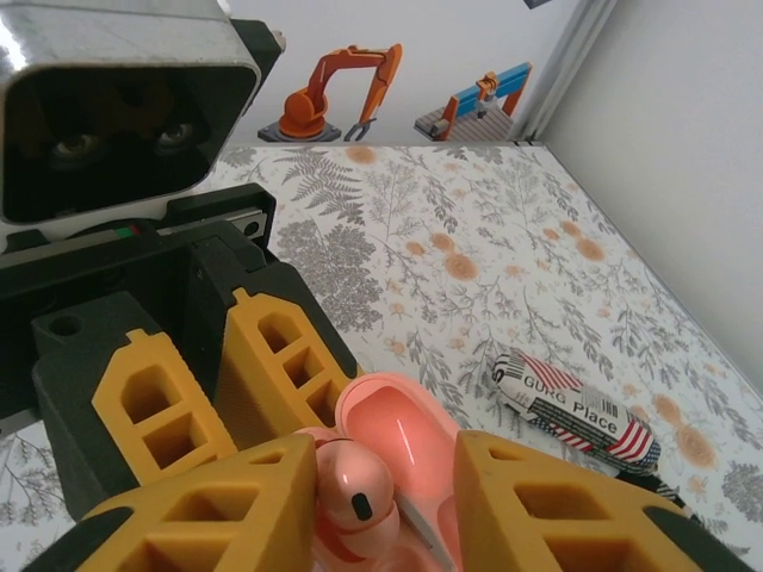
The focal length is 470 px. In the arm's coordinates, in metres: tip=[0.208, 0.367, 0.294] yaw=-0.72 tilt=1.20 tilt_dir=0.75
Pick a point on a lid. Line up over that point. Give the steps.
Lid: at (399, 435)
Going straight down, the gripper lands at: (384, 458)
Error right in the picture: about 0.005 m
Error up in the picture: about 0.007 m
Picture right, in the arm's axes = (cos(yaw), sin(yaw)) = (cos(-0.72), sin(-0.72)) = (0.752, -0.659)
Picture up, in the arm's axes = (-sin(yaw), cos(yaw)) = (0.659, 0.752)
Move = error right * picture right + error up * picture up = 0.005 * (0.752, -0.659) + 0.007 * (0.659, 0.752) = (0.008, 0.002) m
Goal = tip + move = (0.208, 0.367) + (0.008, 0.002) = (0.216, 0.369) m
Distance to move = sqrt(0.008^2 + 0.002^2) = 0.008 m
Lined up before the move (within 0.02 m)? 0.008 < 0.02, so yes
